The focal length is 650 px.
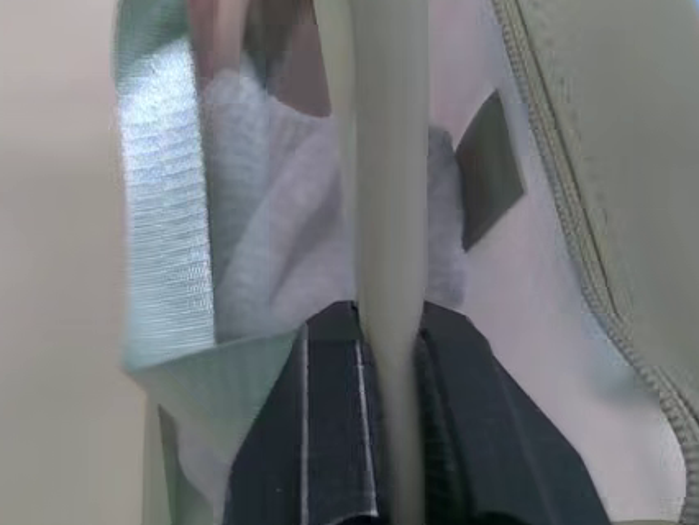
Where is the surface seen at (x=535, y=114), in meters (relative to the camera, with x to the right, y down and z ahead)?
(0.028, -0.023, 0.101)

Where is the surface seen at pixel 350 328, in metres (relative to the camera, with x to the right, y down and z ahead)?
(0.000, 0.008, 0.076)

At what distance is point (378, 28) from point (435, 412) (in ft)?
0.157

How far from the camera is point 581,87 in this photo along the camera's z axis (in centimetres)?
10.3

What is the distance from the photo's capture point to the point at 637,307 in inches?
3.61

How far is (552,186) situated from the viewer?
0.319 ft

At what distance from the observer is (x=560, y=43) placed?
0.106 m

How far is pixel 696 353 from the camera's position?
9.2cm

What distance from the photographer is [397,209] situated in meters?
0.077

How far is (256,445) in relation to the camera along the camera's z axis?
6.3cm

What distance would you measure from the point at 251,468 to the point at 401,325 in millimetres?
24

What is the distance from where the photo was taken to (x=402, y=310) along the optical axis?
0.075 meters

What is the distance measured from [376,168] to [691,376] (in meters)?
0.052

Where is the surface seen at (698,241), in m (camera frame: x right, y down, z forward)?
(0.052, -0.003, 0.099)

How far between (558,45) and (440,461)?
0.073 meters

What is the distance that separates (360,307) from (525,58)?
2.08 inches

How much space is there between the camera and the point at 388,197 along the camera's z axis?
0.254ft

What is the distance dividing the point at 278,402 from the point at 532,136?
0.058 m
